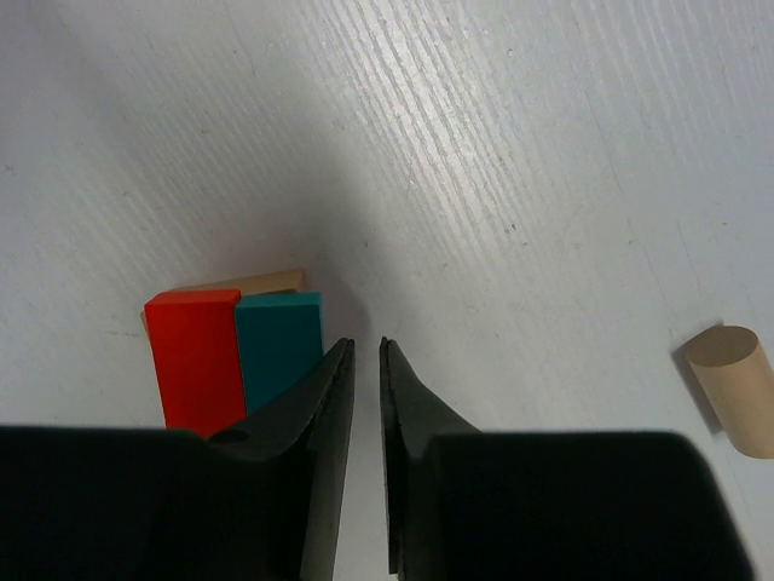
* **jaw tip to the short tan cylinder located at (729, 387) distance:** 0.138 m
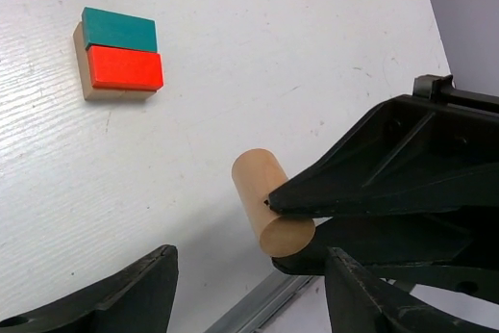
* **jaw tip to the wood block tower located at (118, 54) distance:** 0.203 m
